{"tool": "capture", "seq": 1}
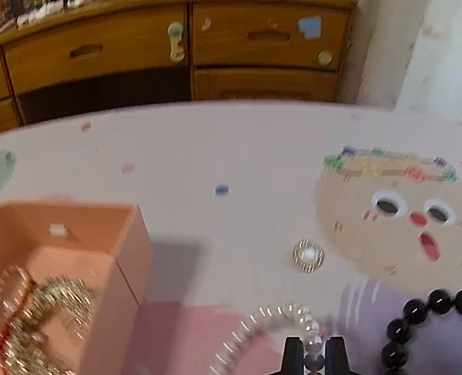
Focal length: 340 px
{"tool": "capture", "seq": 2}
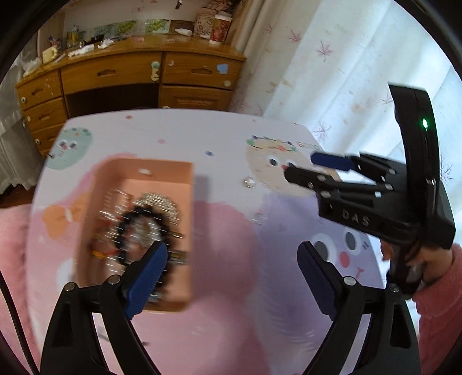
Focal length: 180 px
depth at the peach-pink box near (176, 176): 24.0 centimetres
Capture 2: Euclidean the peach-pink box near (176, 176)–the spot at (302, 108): 46.0 centimetres
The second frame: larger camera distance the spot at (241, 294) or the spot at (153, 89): The spot at (153, 89)
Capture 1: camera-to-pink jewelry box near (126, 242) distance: 17.1 centimetres
